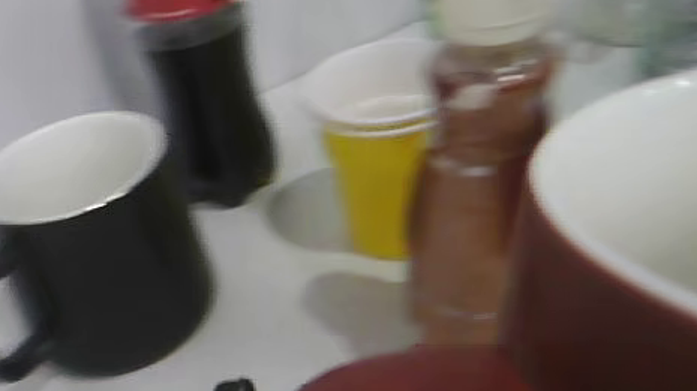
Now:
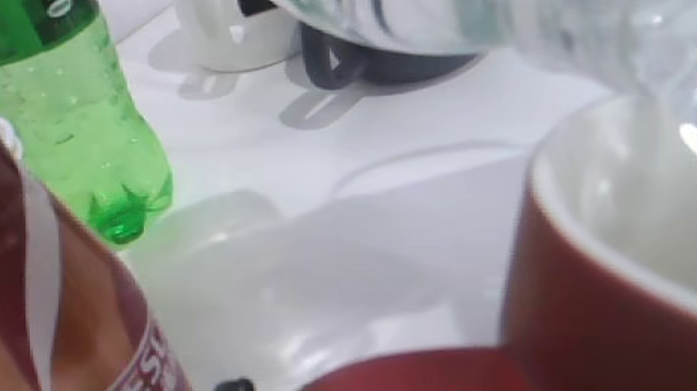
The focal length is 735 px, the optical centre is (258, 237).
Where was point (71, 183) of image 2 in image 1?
hidden
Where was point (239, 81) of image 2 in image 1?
[610, 54]
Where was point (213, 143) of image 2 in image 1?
[581, 107]
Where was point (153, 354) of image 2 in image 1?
hidden
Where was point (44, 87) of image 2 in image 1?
hidden
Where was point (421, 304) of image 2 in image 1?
out of view
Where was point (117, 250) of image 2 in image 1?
hidden
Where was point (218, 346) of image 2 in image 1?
hidden
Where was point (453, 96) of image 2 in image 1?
out of view
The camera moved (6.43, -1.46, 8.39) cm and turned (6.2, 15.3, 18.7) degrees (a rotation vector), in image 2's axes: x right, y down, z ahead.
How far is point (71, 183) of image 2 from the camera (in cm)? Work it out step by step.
Same point in image 1: hidden, so can't triangulate
Estimated depth ≈ 31.3 cm
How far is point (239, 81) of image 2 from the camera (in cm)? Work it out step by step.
Same point in image 1: (610, 54)
Lens distortion: small
Without the rotation = (610, 54) rotated by (-6.2, -15.3, -18.7) degrees = (333, 83)
Disparity in x = 333 − 239 = 94 px
Pixels from centre = 333 − 258 = 75 px
Depth = (focal length × move right − pixels from centre × move ahead) ÷ disparity = (735 × 6.43 − 75 × 8.39) ÷ 94 = (4726.05 − 629.25) ÷ 94 = 4096.8 ÷ 94 = 43.6 cm
